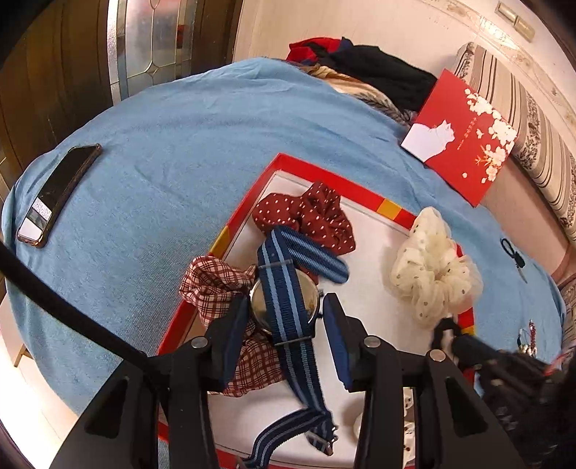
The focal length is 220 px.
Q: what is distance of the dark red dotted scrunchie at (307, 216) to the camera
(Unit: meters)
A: 0.171 m, roughly.
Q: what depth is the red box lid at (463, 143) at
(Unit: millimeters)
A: I'd estimate 348 mm.
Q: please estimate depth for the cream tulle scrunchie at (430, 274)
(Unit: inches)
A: Roughly 7.0 in from the viewpoint.
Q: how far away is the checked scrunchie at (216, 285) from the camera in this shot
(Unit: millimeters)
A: That's 125 mm.
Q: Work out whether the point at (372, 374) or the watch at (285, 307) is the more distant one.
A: The watch at (285, 307) lies farther out.
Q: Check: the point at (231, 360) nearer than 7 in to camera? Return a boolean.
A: true
